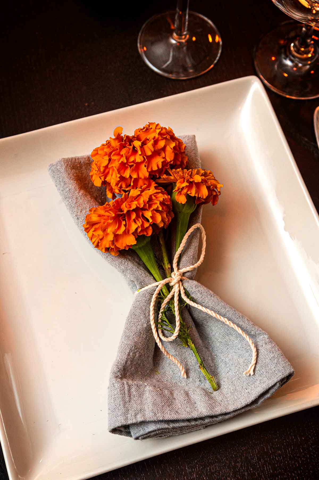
nearer of the folded napkin at pixel x=142, y=358 and the glass foot at pixel x=177, y=50 = The folded napkin.
nearer of the orange marigold flower at pixel x=136, y=158 and the spot at x=230, y=242 = The orange marigold flower at pixel x=136, y=158.
the green flower stem at pixel x=183, y=327 to the orange marigold flower at pixel x=136, y=158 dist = 5.1 inches.
